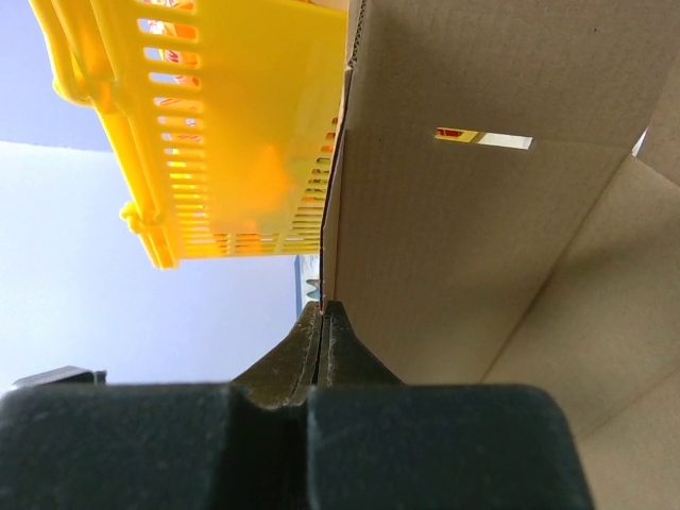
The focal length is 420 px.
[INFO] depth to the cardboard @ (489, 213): 170 mm
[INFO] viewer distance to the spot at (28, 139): 850 mm
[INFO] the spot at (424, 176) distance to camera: 155 mm
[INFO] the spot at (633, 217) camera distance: 167 mm
